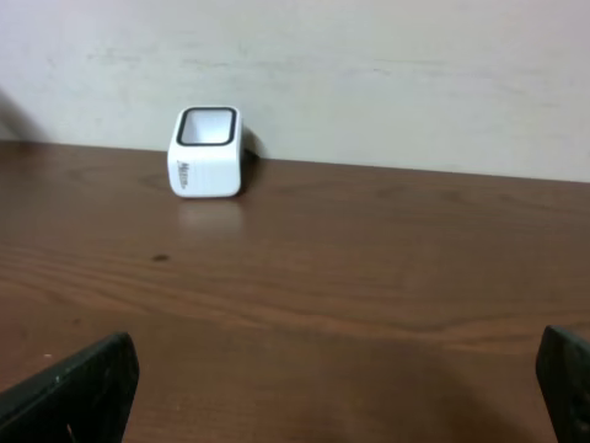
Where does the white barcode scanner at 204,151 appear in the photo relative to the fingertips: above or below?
above
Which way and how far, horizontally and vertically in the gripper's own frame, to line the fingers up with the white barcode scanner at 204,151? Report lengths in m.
left: 0.154 / down: 0.053
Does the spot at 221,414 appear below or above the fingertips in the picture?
below
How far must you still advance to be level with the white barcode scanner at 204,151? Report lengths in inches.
15.5
